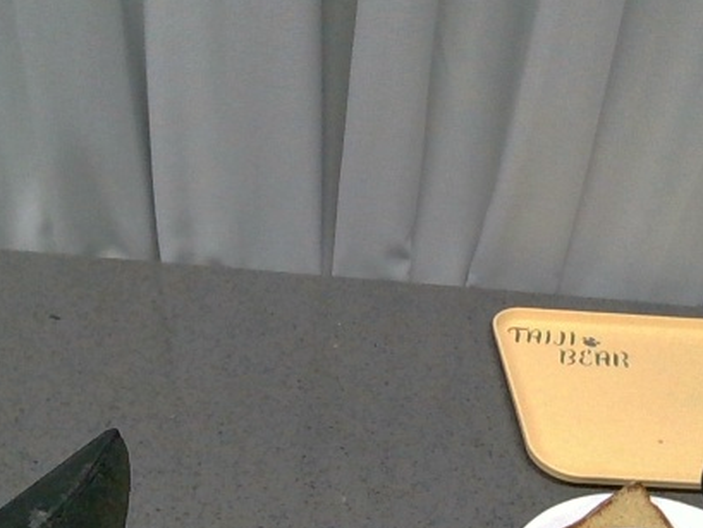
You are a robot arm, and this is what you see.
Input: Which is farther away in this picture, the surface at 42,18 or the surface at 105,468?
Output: Looks like the surface at 42,18.
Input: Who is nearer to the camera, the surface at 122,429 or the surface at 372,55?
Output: It's the surface at 122,429.
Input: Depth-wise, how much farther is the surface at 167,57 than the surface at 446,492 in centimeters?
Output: Roughly 16.6 centimetres farther from the camera.
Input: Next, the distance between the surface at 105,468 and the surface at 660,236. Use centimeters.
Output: approx 69.4 centimetres
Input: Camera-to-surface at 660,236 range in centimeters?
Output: 68.9 centimetres or so.
